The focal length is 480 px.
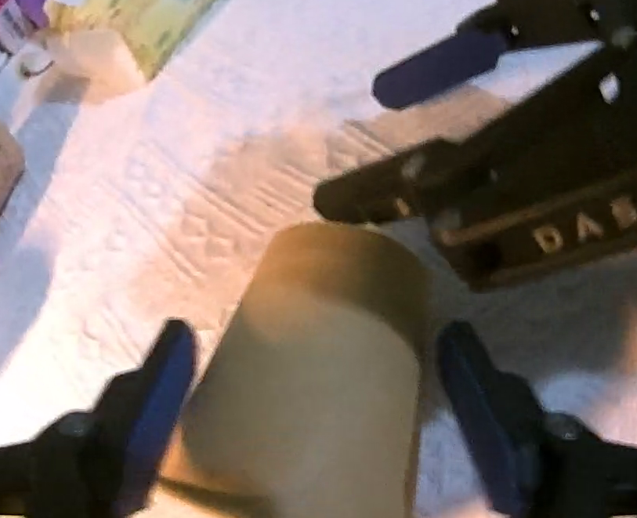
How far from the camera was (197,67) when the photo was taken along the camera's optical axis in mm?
260

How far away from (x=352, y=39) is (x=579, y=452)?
0.228 meters

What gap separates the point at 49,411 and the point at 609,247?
0.684ft

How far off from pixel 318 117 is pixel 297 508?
175 mm

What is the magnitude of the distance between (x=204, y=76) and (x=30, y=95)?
0.545 feet

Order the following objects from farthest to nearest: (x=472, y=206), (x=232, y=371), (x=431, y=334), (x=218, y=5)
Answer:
1. (x=218, y=5)
2. (x=431, y=334)
3. (x=232, y=371)
4. (x=472, y=206)

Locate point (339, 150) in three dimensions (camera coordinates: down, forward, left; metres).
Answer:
(-0.047, 0.205, -0.009)

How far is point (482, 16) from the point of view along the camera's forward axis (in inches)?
5.90

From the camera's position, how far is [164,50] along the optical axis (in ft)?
0.856

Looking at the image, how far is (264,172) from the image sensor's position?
0.210 meters

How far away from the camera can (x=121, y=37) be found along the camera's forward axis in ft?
0.757

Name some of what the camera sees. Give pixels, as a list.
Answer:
- plain tan paper cup (318, 395)

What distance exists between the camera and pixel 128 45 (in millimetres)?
237

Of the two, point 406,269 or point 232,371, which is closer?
point 232,371

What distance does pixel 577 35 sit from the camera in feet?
0.421

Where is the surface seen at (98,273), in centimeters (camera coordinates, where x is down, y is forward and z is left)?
(0.9, 20.7, 10.2)

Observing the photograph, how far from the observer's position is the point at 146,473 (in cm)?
7.9

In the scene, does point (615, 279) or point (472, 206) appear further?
point (615, 279)
